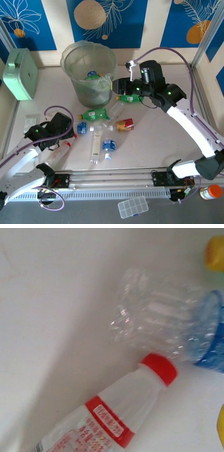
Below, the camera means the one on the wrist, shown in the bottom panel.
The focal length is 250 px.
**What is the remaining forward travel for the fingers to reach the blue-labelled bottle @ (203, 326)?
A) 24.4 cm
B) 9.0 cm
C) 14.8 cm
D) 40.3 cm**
B

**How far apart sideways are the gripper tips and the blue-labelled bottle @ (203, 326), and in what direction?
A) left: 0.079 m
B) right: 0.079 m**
B

